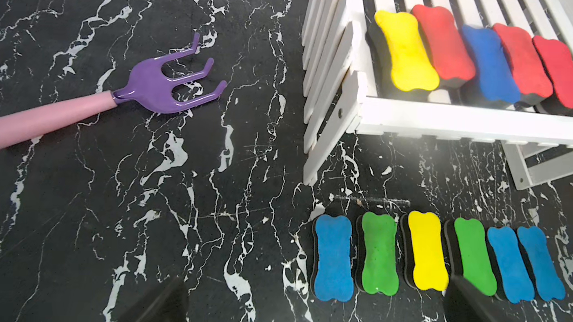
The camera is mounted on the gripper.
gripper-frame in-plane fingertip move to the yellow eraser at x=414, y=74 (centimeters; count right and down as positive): (+6.9, -3.8)
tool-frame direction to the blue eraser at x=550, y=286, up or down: down
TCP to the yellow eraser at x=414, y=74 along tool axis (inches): 5.1
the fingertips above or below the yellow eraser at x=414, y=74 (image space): below
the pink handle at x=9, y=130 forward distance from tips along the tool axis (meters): 0.159
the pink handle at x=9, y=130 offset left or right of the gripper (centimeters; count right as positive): -27.6
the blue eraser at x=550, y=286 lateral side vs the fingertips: right
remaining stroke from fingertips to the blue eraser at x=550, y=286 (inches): 5.2
